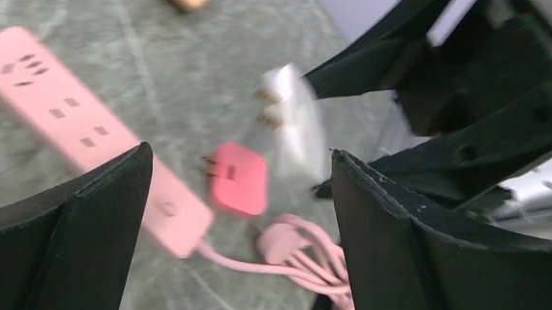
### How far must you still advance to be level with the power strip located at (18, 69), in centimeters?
The power strip located at (18, 69) is 9.7 cm ahead.

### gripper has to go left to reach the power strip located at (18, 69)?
Yep.

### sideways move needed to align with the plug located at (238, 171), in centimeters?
Close to 1.1 cm to the left.

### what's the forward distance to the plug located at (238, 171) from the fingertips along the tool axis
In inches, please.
About 4.0 in, forward only.

